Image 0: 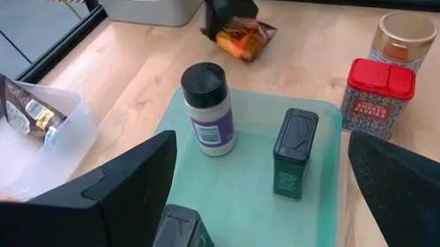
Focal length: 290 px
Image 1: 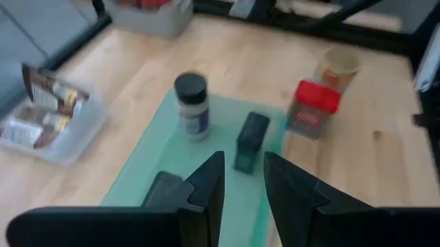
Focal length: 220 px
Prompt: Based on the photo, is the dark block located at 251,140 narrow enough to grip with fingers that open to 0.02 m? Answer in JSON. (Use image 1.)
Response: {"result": false}

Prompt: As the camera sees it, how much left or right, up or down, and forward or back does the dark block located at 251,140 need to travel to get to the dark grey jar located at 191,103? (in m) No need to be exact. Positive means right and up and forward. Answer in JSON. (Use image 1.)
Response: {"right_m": -0.08, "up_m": 0.05, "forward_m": 0.01}

